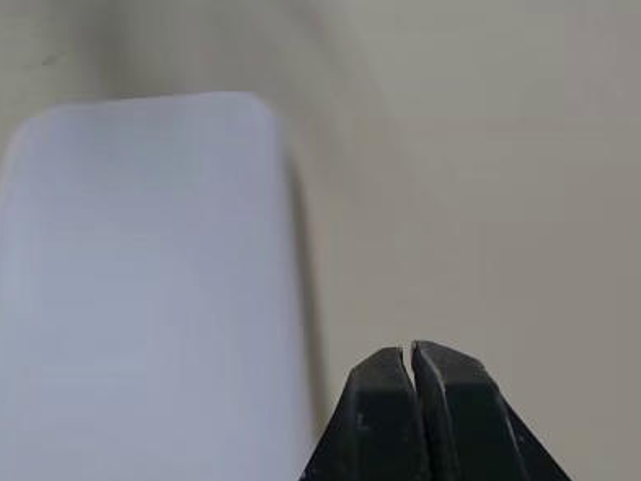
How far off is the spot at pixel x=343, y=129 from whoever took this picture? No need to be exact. 10 inches
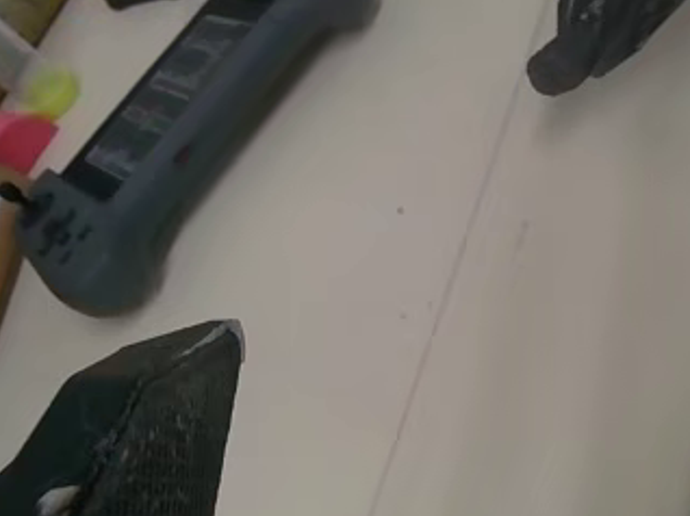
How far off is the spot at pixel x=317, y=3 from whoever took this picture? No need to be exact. 16 inches
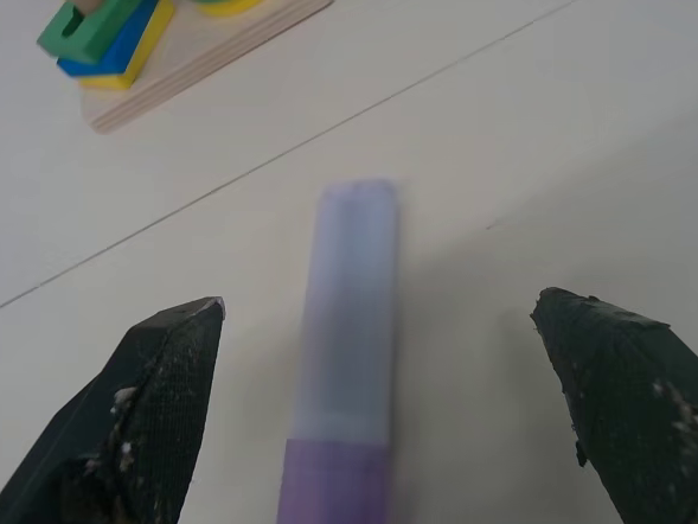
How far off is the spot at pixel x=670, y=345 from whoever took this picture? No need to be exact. 3 inches
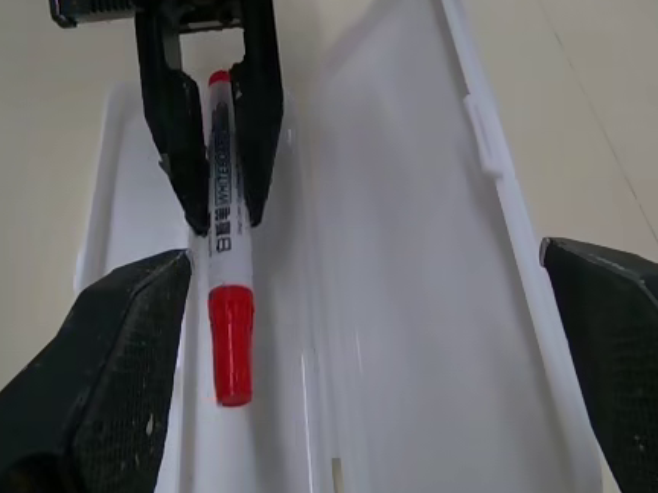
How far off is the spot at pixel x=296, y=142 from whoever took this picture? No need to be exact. 11 inches
